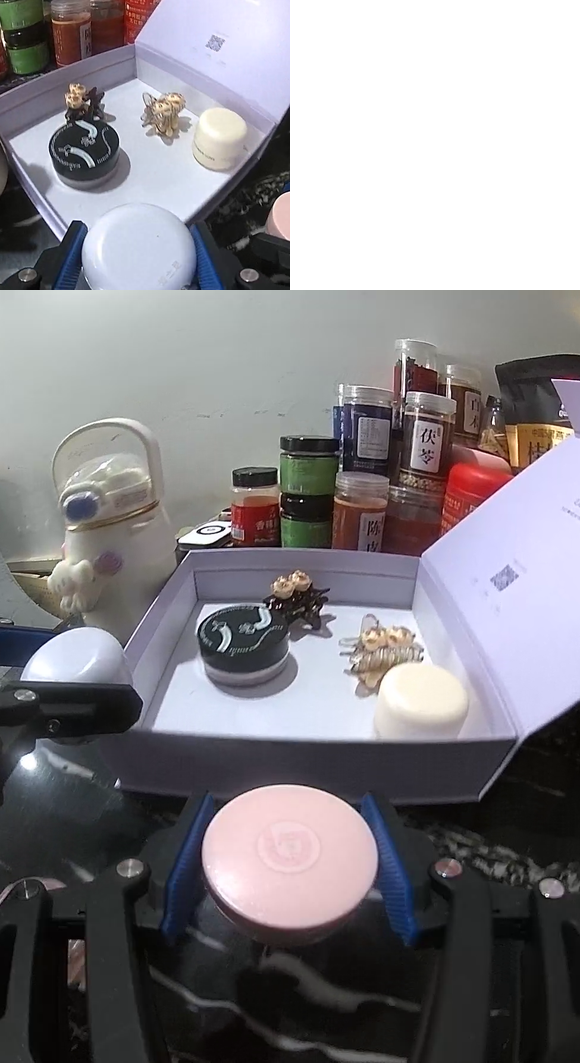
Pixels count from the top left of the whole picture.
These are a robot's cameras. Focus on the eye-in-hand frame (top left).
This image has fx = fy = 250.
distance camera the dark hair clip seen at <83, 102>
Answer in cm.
26.9 cm
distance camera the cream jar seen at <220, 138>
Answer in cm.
22.9 cm
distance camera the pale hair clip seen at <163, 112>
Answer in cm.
26.4 cm
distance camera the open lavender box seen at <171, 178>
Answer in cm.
25.3 cm
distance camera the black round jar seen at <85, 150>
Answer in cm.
22.6 cm
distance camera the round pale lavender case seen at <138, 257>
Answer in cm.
9.5 cm
